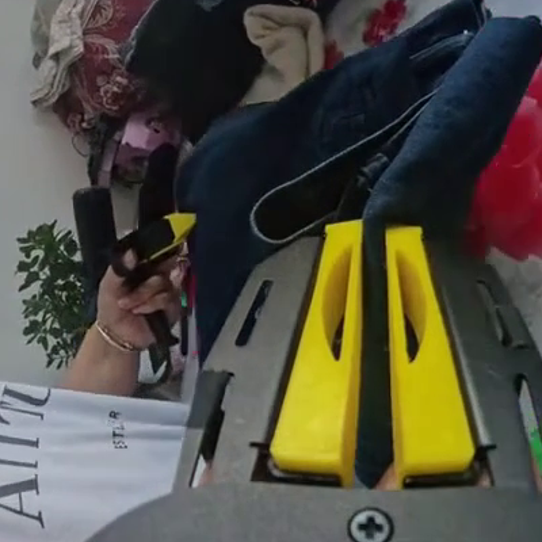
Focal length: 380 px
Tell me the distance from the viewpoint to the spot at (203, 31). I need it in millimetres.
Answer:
624 mm
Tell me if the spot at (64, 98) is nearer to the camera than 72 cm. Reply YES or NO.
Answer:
NO
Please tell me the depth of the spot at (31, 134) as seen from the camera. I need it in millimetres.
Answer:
1505 mm
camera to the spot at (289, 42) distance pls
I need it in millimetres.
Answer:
572 mm
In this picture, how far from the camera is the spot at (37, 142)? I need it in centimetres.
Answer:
150.7 cm
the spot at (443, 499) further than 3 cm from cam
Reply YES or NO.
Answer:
YES
